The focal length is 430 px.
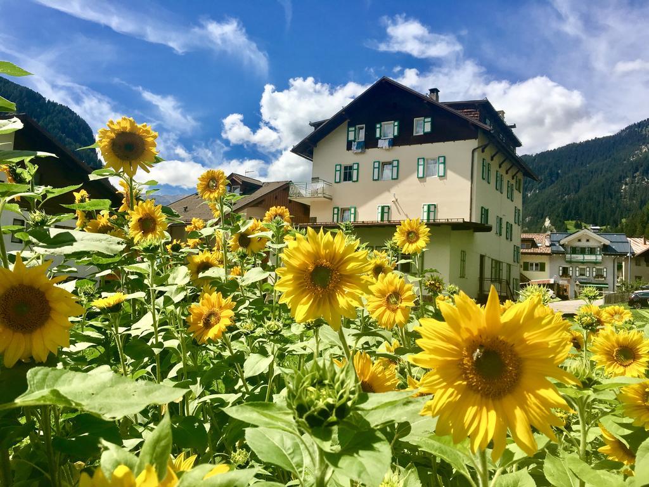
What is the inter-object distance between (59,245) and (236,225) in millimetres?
1931

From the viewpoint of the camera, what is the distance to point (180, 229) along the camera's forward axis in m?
25.9

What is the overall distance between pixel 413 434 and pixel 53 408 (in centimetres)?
119

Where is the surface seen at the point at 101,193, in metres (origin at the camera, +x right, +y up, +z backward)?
(-9.34, 2.11, -17.89)

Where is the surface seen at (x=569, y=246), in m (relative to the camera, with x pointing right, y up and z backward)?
(31.56, -0.45, -55.12)

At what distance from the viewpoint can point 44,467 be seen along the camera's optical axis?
1250mm

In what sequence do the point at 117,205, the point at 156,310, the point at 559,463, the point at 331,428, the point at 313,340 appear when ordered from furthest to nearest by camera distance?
the point at 117,205 > the point at 156,310 > the point at 313,340 > the point at 559,463 > the point at 331,428

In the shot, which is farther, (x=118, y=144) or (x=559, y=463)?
(x=118, y=144)

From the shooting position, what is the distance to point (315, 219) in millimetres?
24172

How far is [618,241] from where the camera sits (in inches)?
2224

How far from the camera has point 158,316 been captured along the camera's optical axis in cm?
224

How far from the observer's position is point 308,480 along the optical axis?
3.20 feet

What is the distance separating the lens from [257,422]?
2.24 ft

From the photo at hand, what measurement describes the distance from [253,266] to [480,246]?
2073 centimetres

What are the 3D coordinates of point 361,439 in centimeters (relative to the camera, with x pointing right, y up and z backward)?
(6, -33, -71)

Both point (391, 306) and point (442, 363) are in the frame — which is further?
point (391, 306)

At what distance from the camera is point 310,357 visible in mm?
2129

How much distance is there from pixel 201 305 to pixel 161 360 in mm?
673

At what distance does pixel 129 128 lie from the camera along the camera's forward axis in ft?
8.81

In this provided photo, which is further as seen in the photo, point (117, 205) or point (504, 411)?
point (117, 205)

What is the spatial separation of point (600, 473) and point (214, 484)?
97cm

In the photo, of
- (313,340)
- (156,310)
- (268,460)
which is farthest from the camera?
(156,310)

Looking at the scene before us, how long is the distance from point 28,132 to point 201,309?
18263mm
